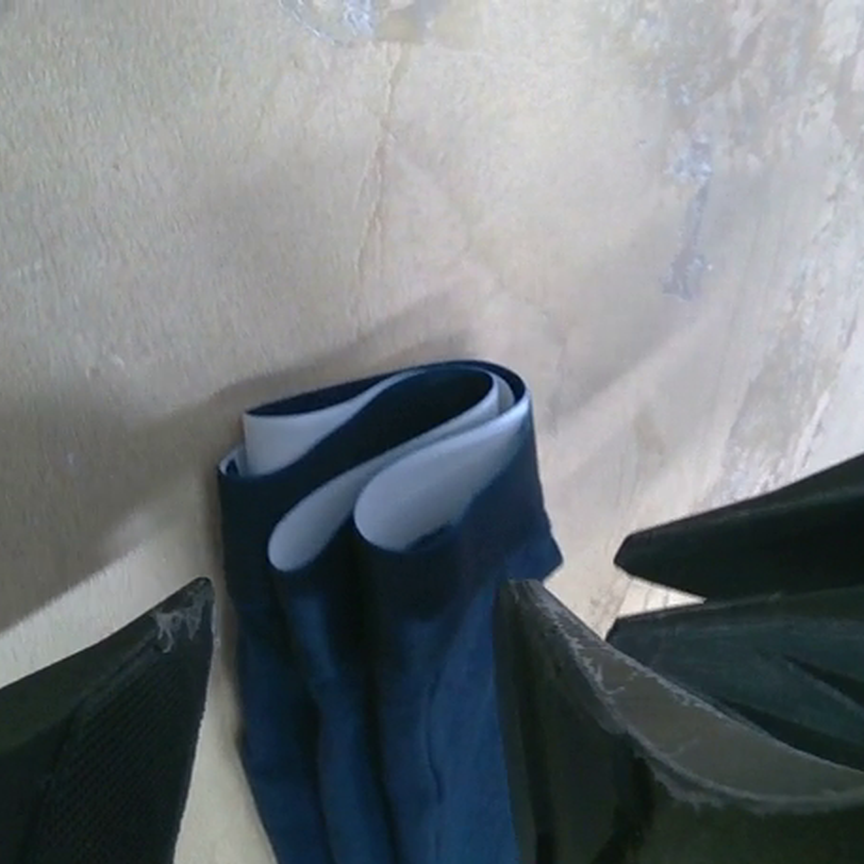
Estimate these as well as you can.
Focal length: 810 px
The separation between the fingertips and the fabric seen at 382,508 measures 2 centimetres.
